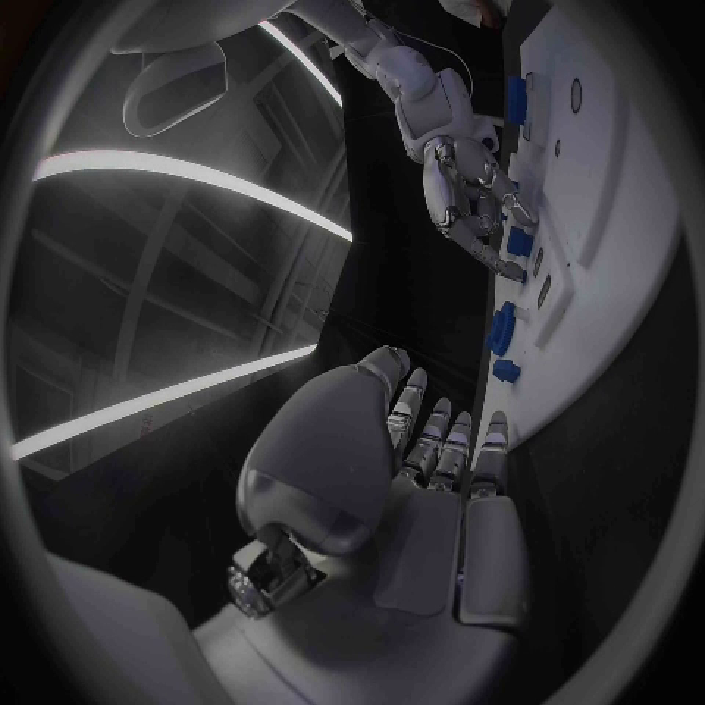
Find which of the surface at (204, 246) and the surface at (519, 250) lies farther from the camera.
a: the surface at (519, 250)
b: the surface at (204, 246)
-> b
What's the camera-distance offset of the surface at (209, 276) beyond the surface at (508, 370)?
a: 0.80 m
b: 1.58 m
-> b
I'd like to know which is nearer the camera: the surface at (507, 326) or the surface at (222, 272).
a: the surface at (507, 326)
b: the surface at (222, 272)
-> a
